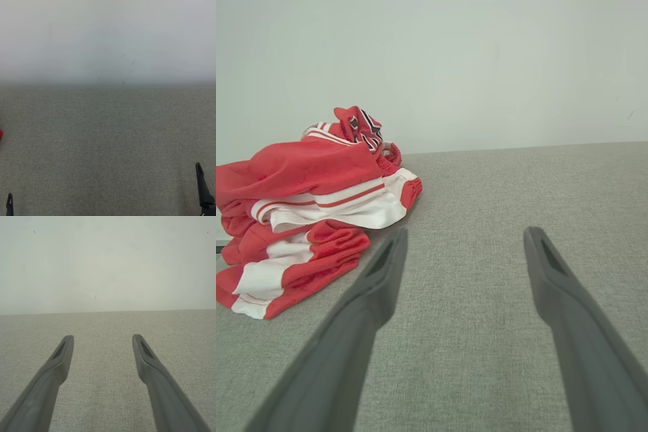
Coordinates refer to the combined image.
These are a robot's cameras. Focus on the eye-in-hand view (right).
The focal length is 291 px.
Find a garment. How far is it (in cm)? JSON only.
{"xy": [311, 198], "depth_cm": 26.0}
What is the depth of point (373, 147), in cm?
34.7
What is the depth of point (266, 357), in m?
0.212
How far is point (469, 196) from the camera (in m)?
0.341
